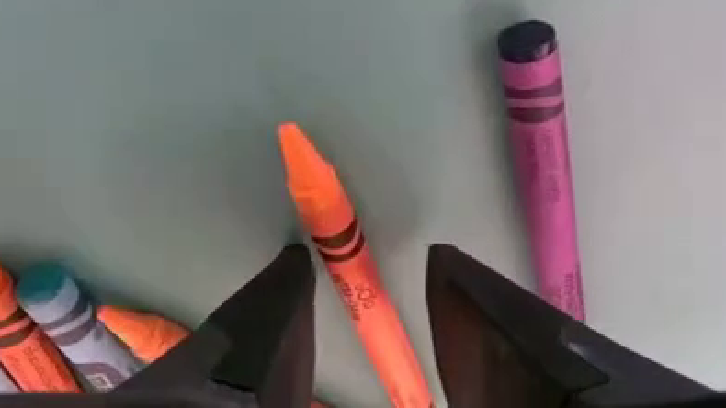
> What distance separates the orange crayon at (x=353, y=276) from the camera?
10.8 cm
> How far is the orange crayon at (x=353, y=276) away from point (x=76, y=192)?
4.9 cm
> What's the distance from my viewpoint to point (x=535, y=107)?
9.3 cm
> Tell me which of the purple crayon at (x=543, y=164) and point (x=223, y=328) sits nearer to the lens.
point (x=223, y=328)
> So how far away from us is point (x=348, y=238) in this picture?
10.3 cm
